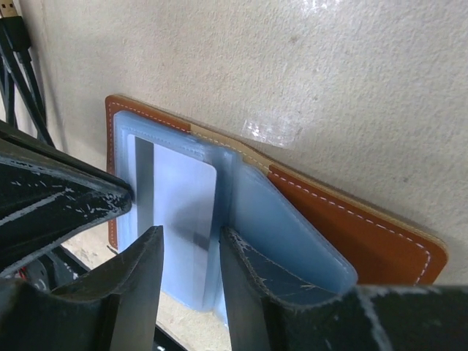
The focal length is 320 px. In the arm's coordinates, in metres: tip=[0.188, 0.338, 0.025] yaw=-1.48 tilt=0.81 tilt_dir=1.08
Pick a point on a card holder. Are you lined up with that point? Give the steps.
Card holder: at (202, 191)
Where the gripper would land, going straight down: (194, 233)
Error right in the image ≈ 0.005 m
Error up in the image ≈ 0.023 m
Image right, in the arm's axes = (cos(yaw), sin(yaw)) = (cos(-1.48), sin(-1.48)) = (0.091, -0.996)
Image up, in the arm's axes = (-sin(yaw), cos(yaw)) = (0.996, 0.091)
Move = error right · image right + error up · image up = 0.005 · (0.091, -0.996) + 0.023 · (0.996, 0.091) = (0.023, -0.003) m
Target = tip + move = (0.188, 0.338) + (0.023, -0.003) = (0.211, 0.335) m
Distance to move = √(0.023² + (-0.003)²) = 0.023 m
Lined up (within 0.02 m)? 0.023 ≥ 0.02, so no
